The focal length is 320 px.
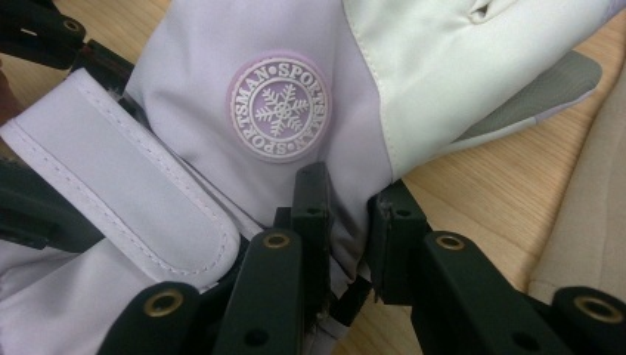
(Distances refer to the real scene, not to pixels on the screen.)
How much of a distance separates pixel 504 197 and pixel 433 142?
0.260 feet

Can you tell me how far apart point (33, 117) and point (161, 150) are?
36 millimetres

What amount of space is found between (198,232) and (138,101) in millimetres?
40

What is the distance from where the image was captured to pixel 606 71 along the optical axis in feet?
0.546

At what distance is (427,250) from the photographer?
0.221ft

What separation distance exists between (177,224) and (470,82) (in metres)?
0.078

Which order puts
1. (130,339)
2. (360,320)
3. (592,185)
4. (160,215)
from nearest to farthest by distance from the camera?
(130,339)
(160,215)
(360,320)
(592,185)

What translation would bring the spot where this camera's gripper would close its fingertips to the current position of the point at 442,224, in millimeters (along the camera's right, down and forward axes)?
(45, 13, 21)

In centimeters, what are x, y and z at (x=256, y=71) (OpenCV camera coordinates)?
(-1.4, -2.5, 7.7)

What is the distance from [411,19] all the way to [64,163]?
0.092 metres

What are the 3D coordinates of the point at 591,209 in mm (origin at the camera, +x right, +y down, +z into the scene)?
(118, 14, 135)

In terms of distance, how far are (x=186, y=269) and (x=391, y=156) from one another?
56 mm

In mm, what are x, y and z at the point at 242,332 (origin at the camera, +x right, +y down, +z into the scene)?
(-10, 22, 46)

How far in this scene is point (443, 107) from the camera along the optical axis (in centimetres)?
7.8

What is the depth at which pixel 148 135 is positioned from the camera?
78 millimetres

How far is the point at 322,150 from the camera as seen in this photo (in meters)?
0.085

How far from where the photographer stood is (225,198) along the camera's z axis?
0.265 ft

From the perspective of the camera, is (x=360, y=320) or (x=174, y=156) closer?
(x=174, y=156)

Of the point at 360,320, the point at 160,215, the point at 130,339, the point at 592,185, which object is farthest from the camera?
the point at 592,185

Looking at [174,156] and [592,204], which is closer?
[174,156]

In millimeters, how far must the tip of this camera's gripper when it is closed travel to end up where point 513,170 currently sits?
87

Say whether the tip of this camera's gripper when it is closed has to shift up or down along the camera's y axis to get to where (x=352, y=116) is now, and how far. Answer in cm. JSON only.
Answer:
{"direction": "up", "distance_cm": 2.2}

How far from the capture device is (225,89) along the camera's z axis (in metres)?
0.077

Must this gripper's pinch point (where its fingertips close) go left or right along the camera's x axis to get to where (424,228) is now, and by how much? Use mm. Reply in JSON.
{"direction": "right", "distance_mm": 17}

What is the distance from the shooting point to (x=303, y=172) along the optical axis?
0.084 meters

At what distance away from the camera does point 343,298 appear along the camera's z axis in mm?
94
